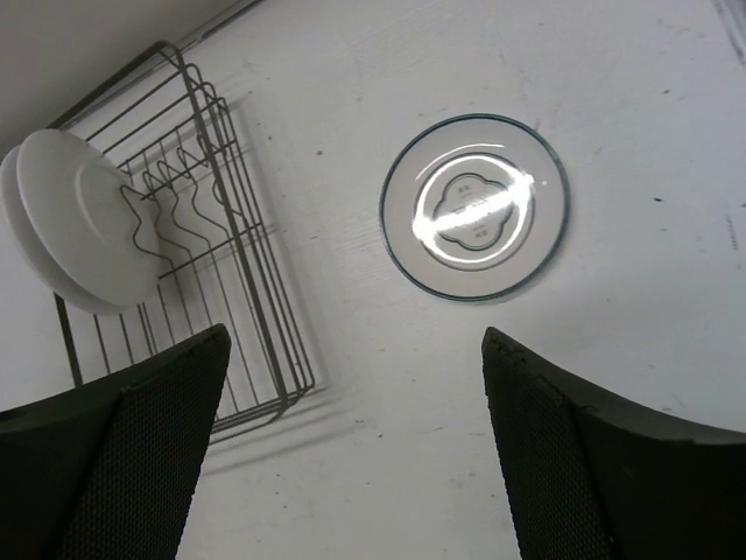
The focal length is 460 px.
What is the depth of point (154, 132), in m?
0.618
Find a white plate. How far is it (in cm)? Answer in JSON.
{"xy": [82, 216], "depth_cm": 44.6}
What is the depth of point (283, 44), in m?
0.548
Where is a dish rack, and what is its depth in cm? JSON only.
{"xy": [167, 133], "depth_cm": 60.7}
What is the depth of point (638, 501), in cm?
6.3
